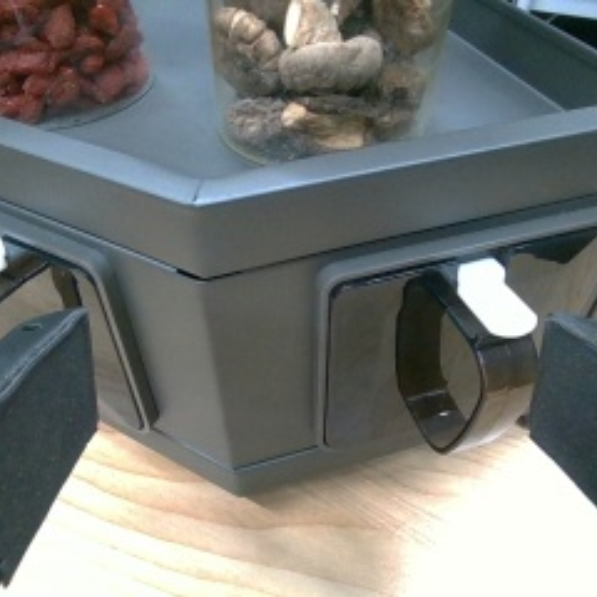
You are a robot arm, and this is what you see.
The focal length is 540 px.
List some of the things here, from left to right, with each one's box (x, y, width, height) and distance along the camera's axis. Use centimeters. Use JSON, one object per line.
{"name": "glass jar", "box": [209, 0, 244, 164], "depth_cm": 13.1}
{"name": "dried mushroom", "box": [214, 7, 70, 90], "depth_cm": 13.3}
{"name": "black plastic part", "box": [396, 271, 141, 182], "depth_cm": 13.2}

